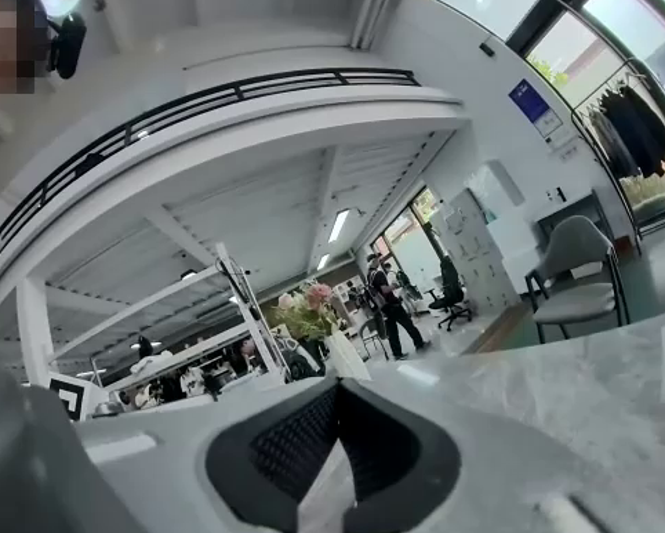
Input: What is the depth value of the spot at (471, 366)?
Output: 38.8 cm
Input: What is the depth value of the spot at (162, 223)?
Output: 182.1 cm
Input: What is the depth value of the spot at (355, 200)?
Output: 395.8 cm
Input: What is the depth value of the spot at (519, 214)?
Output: 184.7 cm
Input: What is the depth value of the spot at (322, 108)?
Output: 169.7 cm
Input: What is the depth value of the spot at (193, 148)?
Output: 138.6 cm
